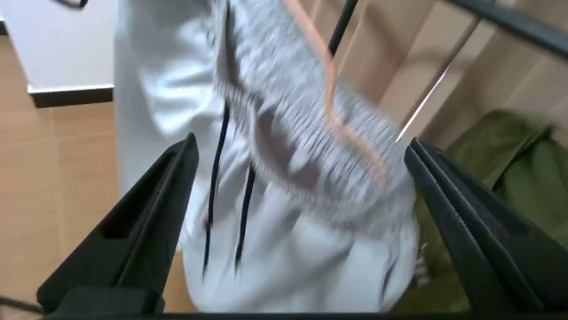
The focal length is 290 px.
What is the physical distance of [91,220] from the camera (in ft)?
4.239

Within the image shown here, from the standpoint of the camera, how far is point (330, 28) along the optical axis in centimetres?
74.4

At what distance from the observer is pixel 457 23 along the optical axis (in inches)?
20.00

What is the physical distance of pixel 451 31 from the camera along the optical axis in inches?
20.38

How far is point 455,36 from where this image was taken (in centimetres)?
52.0
